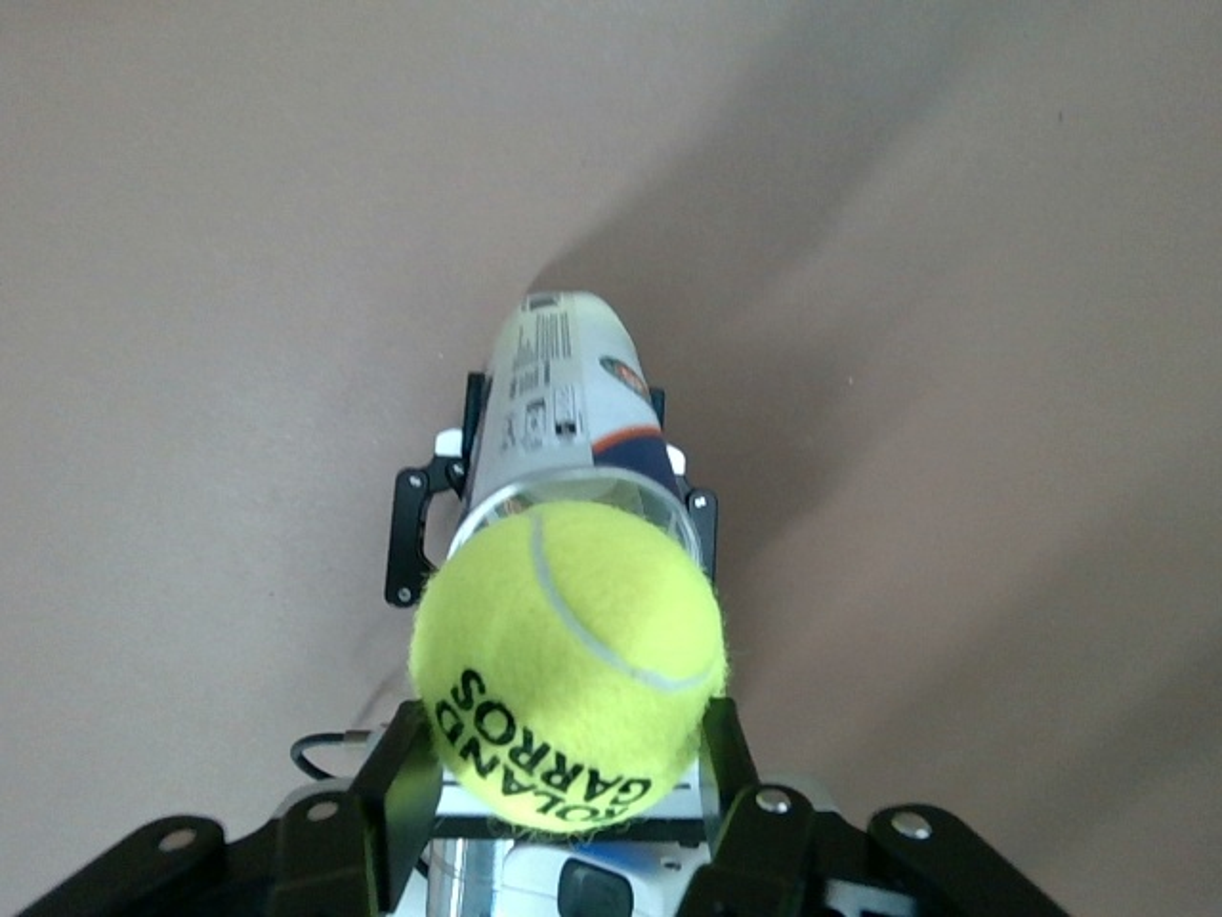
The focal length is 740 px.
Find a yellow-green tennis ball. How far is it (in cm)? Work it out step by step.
Position in the image: (566, 663)
Edges: (521, 514), (626, 819)
Size in pixels = √((626 - 521)² + (819 - 514)²) = 323 px
Physical size ≈ 6.1 cm
Depth = focal length × physical size / size in pixels = 740 × 6.1 / 323 = 14.0 cm
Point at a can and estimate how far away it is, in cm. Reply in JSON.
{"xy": [569, 430], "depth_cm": 20.9}
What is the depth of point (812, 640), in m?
0.494
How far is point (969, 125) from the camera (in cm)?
35.9
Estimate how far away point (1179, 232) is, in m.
0.388
